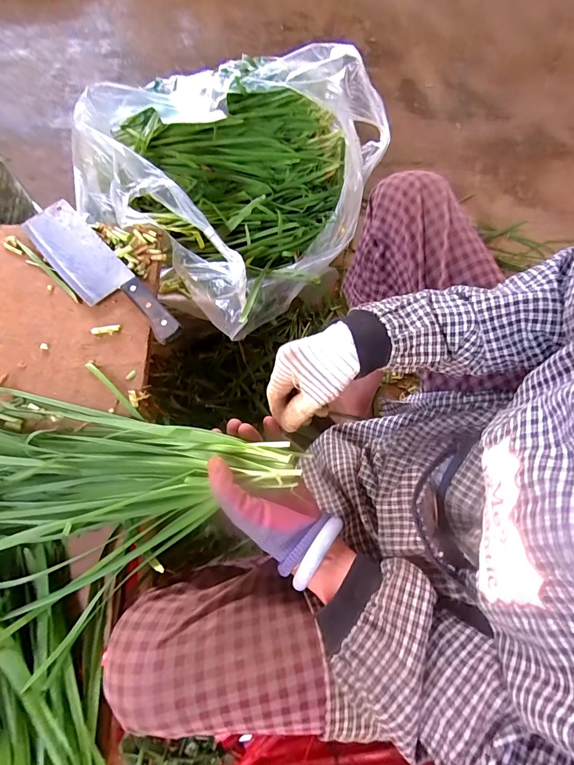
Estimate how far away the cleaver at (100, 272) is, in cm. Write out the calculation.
Edge pixels: (38, 213), (160, 342)
True span ≈ 22.4 cm
Span in pixels = √((160 − 38)² + (342 − 213)²) = 178 px
Focal length ≈ 380 px
Depth = focal length × true span / span in pixels = 380 × 22.4 / 178 = 47.8 cm
